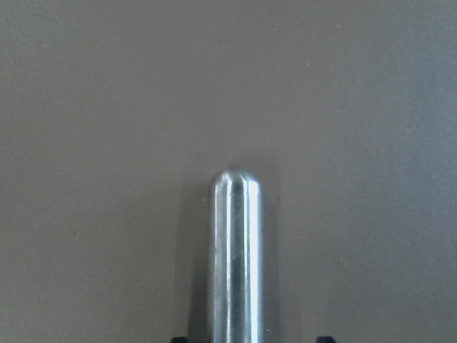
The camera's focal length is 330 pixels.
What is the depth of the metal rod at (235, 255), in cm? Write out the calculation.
Physical span ~ 2.3 cm
Opposite edges: (209, 256), (260, 255)
Span in the image = sqrt((260 - 209)**2 + (256 - 255)**2) = 51 px
Distance = focal length * physical span / span in the image = 330 * 2.3 / 51 = 14.9 cm
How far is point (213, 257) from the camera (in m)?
0.149
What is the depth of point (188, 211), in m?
0.159
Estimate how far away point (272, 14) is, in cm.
17.2
